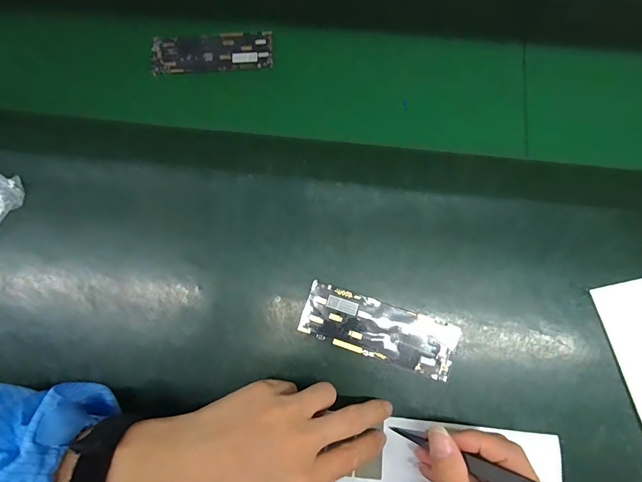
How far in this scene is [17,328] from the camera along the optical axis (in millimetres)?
287

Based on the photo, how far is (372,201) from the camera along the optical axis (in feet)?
1.01

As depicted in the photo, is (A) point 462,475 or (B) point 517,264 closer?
(A) point 462,475

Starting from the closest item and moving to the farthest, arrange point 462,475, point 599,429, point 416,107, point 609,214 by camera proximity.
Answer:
point 462,475 < point 599,429 < point 609,214 < point 416,107

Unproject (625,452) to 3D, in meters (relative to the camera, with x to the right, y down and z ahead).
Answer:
(0.230, 0.159, 0.259)

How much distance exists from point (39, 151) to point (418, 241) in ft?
1.20

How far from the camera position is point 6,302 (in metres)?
0.29

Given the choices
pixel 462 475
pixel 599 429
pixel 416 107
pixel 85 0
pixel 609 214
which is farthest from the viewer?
pixel 85 0

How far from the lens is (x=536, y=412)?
0.869 ft

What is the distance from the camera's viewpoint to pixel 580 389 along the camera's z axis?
268mm

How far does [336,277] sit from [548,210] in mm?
197

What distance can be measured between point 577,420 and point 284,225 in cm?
27.7

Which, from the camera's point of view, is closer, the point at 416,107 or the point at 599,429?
the point at 599,429

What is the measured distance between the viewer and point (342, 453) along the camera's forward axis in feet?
0.74

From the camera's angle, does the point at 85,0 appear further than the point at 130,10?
No

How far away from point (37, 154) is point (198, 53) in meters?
0.18

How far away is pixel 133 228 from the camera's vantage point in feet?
1.01

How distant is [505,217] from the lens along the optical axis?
0.981 feet

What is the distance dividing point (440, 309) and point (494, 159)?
5.61 inches

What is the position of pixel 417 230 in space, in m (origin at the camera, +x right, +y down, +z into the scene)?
(0.084, -0.009, 0.301)

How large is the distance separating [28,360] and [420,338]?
1.053ft

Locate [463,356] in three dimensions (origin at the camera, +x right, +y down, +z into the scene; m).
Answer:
(0.114, 0.092, 0.274)

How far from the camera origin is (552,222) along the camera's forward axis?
300 mm
